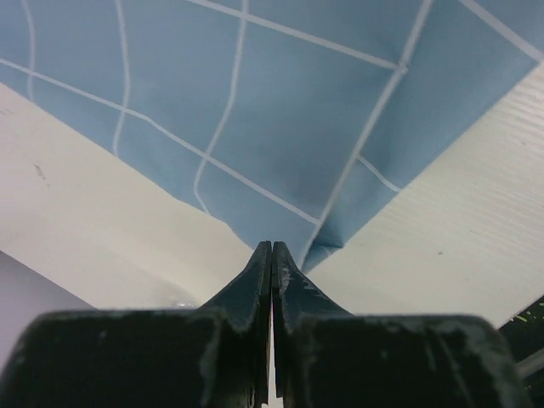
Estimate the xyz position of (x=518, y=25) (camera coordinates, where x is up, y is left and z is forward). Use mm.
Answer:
(68, -91, 125)

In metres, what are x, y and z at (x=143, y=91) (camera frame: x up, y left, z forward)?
(0.075, 0.090, 0.222)

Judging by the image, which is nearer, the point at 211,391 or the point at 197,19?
the point at 211,391

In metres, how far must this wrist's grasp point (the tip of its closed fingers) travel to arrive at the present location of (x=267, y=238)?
0.090

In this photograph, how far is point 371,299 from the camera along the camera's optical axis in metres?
0.246

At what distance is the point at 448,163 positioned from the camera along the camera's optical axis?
0.166 metres

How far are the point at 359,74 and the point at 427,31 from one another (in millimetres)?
33

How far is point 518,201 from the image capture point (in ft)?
0.530

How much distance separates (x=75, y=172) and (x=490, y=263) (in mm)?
351

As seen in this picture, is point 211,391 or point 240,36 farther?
point 240,36

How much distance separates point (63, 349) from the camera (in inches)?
1.25

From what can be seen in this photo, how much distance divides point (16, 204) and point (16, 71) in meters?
0.231

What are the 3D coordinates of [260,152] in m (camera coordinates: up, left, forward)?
(0.032, 0.010, 0.209)

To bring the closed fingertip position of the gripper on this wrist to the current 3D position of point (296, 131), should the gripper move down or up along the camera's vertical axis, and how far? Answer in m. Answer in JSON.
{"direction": "up", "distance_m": 0.061}

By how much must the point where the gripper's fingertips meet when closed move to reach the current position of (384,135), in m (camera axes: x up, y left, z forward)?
(0.054, -0.058, 0.021)

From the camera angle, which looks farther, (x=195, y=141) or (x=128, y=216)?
(x=128, y=216)

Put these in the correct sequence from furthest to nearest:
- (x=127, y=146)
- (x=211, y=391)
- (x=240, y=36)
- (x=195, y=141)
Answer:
(x=127, y=146), (x=195, y=141), (x=240, y=36), (x=211, y=391)

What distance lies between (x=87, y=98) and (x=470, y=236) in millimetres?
278

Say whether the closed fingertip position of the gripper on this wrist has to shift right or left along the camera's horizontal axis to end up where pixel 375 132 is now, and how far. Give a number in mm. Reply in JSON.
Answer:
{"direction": "right", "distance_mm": 53}

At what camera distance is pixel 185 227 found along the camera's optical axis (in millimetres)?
294

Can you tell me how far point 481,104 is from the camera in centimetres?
14.4

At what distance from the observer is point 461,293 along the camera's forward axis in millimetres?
208

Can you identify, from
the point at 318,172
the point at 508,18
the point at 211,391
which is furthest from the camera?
the point at 318,172

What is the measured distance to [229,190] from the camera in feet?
0.775

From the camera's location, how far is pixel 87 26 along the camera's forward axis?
21.1 centimetres

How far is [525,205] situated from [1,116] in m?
0.428

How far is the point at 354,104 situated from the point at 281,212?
0.088 m
